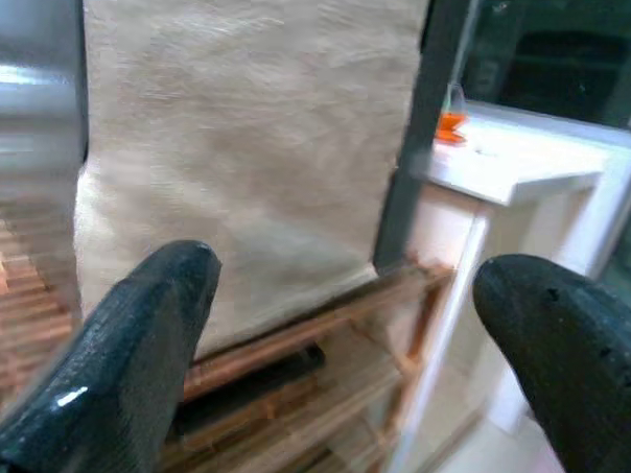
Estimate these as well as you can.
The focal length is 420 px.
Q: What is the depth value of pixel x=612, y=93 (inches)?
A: Around 38.4 in.
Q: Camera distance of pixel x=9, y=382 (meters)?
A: Around 0.333 m.
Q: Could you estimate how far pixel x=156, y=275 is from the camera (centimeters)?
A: Around 7.7 cm.
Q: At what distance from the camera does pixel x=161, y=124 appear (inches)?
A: Around 10.9 in.
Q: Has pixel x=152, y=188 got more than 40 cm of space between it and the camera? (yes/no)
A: No.
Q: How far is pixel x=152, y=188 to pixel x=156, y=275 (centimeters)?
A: Around 23.0 cm.
